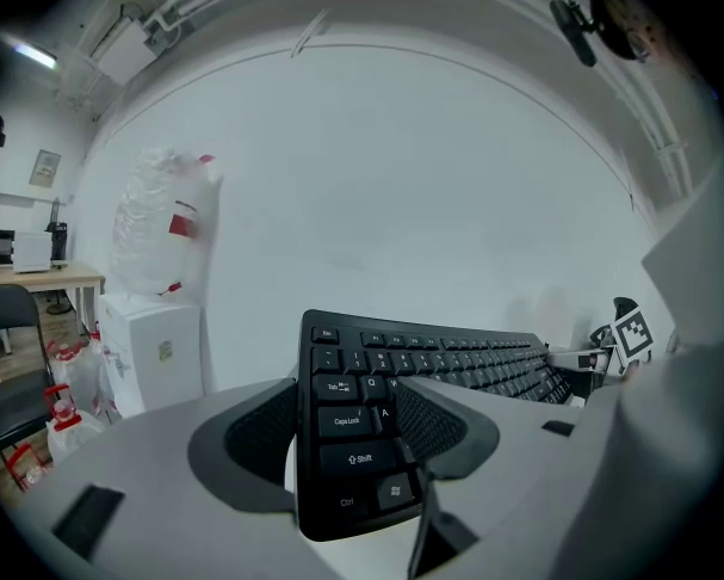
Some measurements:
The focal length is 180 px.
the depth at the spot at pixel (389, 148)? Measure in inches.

Roughly 19.6 in.

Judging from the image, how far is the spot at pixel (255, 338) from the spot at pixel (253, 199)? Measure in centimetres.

It's about 47.8 cm.

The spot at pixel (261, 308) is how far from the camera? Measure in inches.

Roughly 21.3 in from the viewpoint.

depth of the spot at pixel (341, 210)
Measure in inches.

I'd estimate 20.4 in.

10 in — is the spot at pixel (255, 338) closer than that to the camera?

No.

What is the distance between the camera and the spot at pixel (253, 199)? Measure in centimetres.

It's about 52.1 cm away.

